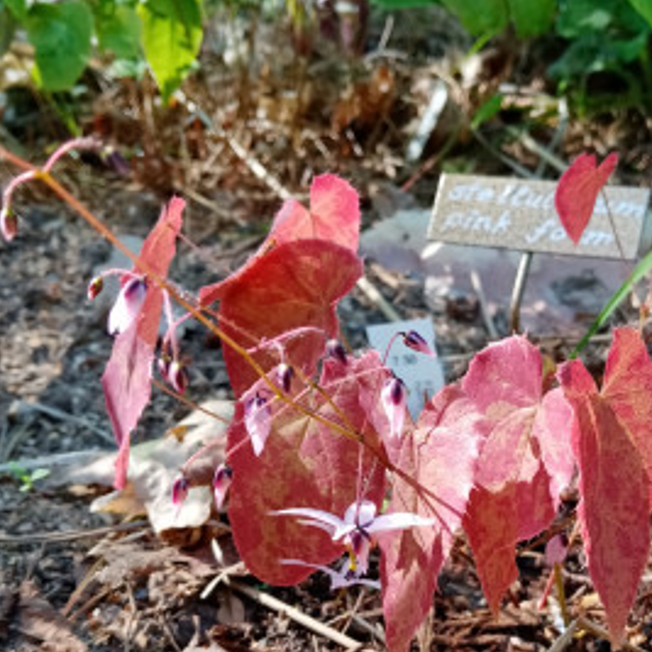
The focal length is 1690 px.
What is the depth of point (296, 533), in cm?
49.2
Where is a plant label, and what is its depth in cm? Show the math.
Location: (533, 218)
Opposite edges: (435, 208), (641, 228)
Size in the image = √((641 - 435)² + (228 - 208)²) = 207 px
True size ≈ 7.9 cm
Depth = focal length · true size / size in the image = 1690 · 7.9 / 207 = 64.5 cm
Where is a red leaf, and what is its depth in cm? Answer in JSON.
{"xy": [440, 501], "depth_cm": 45.7}
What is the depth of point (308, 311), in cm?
50.6
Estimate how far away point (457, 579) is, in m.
0.606
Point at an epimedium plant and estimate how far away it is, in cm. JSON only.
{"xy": [489, 452], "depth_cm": 47.5}
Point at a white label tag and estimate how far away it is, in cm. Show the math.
Location: (409, 360)
Opposite edges: (389, 323), (431, 396)
Size in the image = √((431 - 389)² + (396 - 323)²) = 84 px
True size ≈ 3.0 cm
Depth = focal length · true size / size in the image = 1690 · 3.0 / 84 = 60.4 cm
